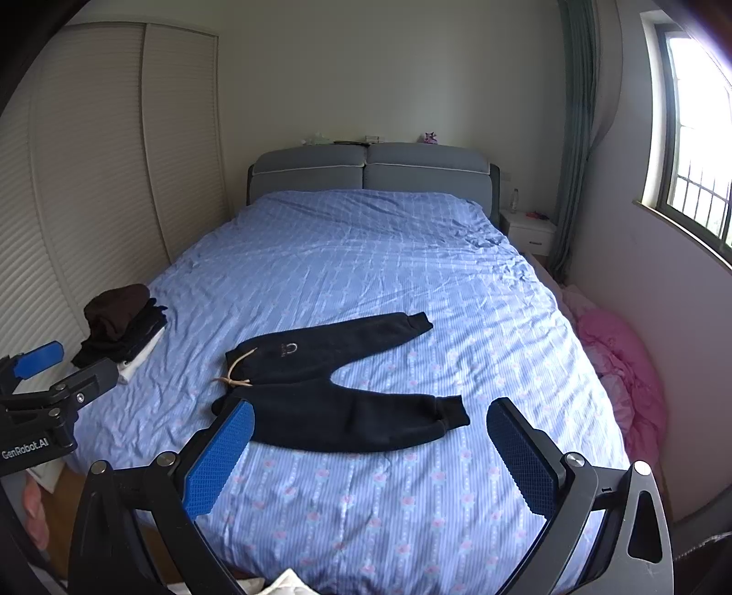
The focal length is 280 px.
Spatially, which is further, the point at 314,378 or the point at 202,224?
the point at 202,224

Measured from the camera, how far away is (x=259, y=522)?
14.43 inches

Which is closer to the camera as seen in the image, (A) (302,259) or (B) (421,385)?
(B) (421,385)

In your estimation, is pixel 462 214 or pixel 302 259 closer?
pixel 302 259

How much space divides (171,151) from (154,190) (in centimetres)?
35.3

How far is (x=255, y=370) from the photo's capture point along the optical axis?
1.966 ft

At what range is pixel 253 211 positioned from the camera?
164.1 centimetres

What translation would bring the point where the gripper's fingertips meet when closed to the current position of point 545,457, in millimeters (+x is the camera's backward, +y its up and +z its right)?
(63, -7, 53)

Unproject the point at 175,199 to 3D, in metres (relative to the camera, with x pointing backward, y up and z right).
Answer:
(-1.652, 0.886, -1.486)

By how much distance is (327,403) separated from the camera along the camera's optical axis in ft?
1.787

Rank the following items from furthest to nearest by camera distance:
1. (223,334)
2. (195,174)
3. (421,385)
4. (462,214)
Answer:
1. (195,174)
2. (462,214)
3. (223,334)
4. (421,385)

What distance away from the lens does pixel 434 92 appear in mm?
1596

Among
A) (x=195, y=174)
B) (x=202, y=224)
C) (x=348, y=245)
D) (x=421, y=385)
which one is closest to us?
(x=421, y=385)

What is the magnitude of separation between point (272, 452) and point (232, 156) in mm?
2575

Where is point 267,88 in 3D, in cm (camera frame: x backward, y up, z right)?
(-167.4, 190.8, -85.9)

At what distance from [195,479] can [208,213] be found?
2.647 meters

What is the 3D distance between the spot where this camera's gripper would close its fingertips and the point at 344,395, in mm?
455

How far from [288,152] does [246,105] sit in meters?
0.719

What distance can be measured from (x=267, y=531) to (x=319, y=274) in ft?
2.617

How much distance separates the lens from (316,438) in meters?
0.484

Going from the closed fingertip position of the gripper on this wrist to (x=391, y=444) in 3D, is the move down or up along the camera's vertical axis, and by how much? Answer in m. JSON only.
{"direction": "down", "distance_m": 0.198}

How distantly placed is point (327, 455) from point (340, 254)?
79.4 cm

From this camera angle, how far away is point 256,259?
109.8 centimetres

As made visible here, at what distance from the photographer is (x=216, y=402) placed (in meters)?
0.508

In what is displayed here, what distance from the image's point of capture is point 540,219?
191.5 centimetres

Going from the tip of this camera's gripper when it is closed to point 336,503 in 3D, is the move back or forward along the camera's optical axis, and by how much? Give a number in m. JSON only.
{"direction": "forward", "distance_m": 0.270}

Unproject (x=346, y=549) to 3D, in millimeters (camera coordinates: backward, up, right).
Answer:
(-337, -377, -37)
